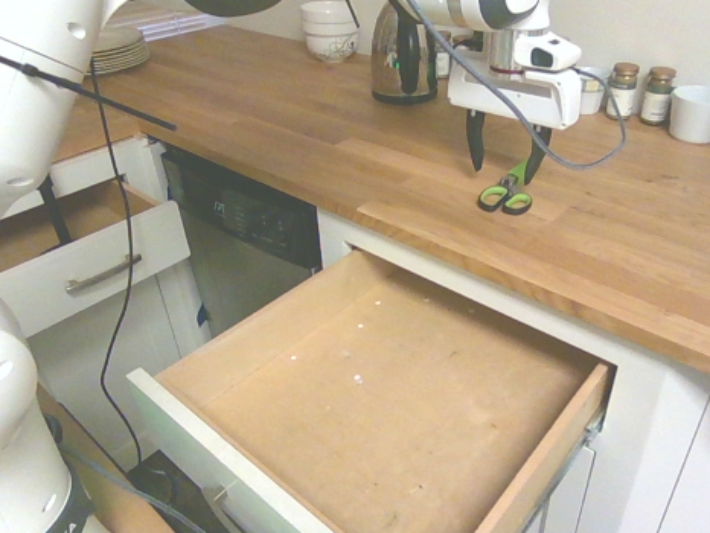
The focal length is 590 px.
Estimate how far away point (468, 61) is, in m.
0.840
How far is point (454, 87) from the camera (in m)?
0.872
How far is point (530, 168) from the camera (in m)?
0.846
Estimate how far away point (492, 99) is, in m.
0.837
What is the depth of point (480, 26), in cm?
69.3
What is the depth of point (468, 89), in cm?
85.7
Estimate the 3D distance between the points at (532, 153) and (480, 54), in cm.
15.9
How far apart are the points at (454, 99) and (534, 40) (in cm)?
16.0
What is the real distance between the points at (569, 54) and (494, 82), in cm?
11.5
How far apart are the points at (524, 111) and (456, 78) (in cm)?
12.0
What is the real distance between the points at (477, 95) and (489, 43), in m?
0.088
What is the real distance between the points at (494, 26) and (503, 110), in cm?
16.1
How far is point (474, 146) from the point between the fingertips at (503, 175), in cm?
6.2
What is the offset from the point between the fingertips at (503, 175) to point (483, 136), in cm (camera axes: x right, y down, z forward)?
-3.1, -5.9, -0.4
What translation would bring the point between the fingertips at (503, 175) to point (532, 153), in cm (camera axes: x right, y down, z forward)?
3.0, -2.6, -6.0
